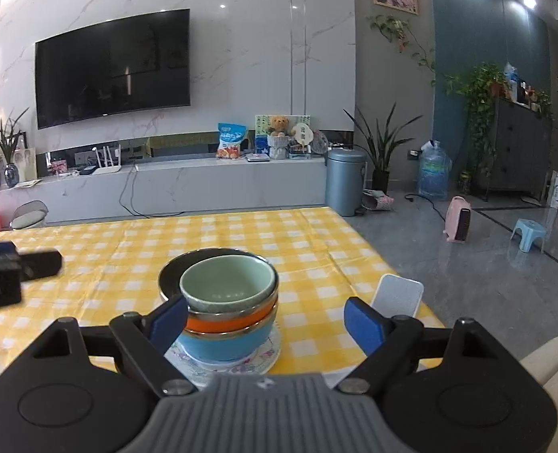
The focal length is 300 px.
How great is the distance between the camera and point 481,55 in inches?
79.06

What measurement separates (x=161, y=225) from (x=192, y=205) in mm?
1224

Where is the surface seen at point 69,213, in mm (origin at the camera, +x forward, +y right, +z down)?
(1721, -1448, -92)

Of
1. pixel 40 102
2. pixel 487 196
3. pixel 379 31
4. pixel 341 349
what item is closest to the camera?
pixel 341 349

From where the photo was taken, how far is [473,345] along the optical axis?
0.241 ft

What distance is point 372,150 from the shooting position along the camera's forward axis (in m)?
2.056

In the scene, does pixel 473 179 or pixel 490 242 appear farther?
pixel 473 179

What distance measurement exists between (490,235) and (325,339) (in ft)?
5.997

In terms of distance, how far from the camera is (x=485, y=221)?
1840 mm

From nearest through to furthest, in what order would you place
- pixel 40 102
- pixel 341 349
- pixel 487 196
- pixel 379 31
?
1. pixel 341 349
2. pixel 40 102
3. pixel 379 31
4. pixel 487 196

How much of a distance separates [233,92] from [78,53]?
117.8cm

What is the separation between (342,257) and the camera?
57.1 centimetres

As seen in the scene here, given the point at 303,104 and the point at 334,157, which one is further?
the point at 303,104

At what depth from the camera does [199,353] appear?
27.2cm

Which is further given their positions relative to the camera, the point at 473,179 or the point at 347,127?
the point at 473,179

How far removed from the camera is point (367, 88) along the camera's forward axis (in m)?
2.049

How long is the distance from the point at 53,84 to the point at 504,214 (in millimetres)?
3618

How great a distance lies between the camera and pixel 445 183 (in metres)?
2.206

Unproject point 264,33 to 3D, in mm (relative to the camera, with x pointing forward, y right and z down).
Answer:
(1755, -87, -1327)

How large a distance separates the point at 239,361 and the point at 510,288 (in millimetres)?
1397

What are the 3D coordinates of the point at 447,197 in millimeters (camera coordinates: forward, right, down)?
(2290, 1454, -251)

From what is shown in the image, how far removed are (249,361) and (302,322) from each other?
0.111 metres

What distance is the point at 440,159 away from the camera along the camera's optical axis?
2.126 m
